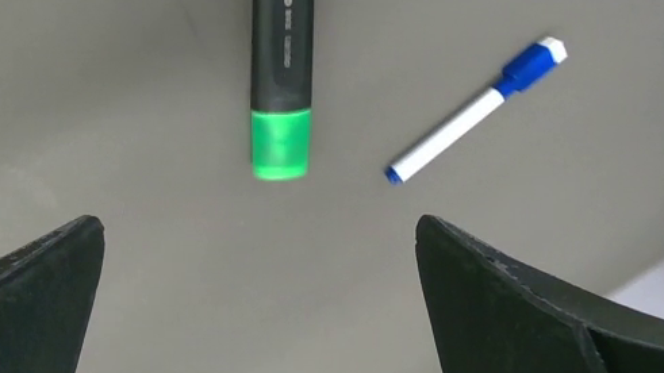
### Of the left or right border of the picture, which does the blue cap at (547,53) sit away from? Answer in JSON.
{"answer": "left"}

### Because of the blue cap at (547,53), which side of the frame is the safe lane, left or right? Answer in JSON.
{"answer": "left"}

